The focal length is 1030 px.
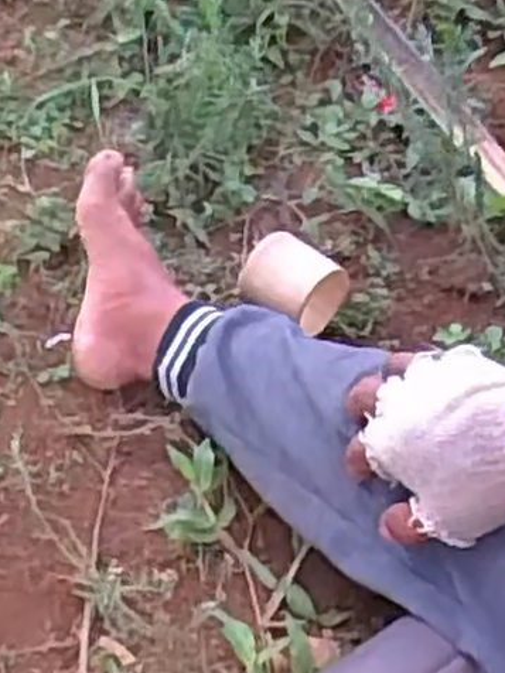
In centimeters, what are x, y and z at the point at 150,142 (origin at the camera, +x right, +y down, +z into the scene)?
(-10.9, -21.0, 110.0)

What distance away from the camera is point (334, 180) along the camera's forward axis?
1062 mm

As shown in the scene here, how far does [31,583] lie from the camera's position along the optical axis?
790 millimetres

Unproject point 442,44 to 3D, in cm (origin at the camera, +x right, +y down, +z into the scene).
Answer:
(21.3, -32.9, 113.3)

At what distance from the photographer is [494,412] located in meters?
0.599

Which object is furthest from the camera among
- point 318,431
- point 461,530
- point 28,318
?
point 28,318

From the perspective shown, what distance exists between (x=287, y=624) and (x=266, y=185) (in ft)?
1.625

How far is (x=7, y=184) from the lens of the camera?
3.636 feet

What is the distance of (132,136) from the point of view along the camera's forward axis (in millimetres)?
1105

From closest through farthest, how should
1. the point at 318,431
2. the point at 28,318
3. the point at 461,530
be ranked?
the point at 461,530 < the point at 318,431 < the point at 28,318

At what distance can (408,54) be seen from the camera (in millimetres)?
1079

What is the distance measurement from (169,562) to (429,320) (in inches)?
12.97

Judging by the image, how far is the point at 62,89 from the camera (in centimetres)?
117.7

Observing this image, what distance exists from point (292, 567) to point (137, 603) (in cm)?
11.7

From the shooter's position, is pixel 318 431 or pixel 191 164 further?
pixel 191 164

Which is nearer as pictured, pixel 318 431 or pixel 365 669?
pixel 365 669

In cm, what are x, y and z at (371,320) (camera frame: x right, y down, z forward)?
(11.1, -1.6, 95.5)

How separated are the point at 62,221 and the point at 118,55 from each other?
0.242 m

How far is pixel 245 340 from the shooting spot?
0.840 metres

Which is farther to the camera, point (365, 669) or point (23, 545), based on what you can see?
point (23, 545)

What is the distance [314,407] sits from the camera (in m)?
0.766

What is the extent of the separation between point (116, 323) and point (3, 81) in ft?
1.551

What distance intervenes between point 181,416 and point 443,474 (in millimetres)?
308
